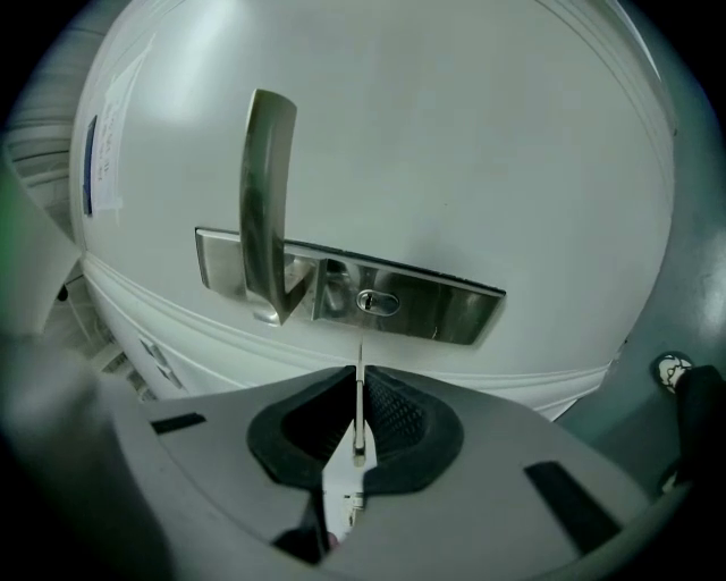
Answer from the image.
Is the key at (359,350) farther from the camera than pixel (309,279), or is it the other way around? the key at (359,350)
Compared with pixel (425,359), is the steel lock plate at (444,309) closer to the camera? yes
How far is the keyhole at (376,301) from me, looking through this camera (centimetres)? 15.4 cm
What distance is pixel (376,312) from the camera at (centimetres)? 16.0 cm
